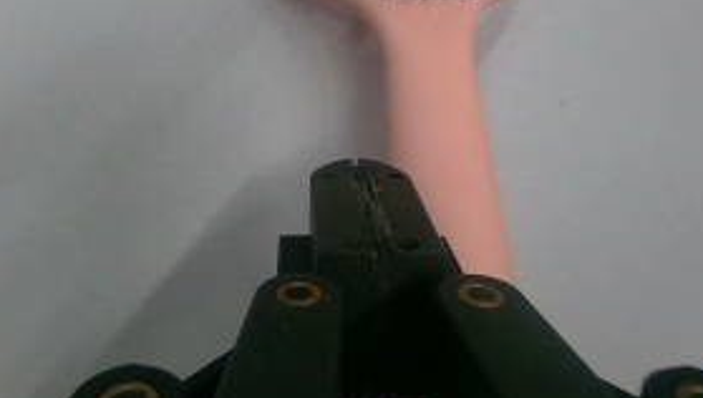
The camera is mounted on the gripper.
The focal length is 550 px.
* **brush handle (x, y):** (434,122)
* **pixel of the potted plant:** no potted plant in view
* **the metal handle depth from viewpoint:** metal handle not found
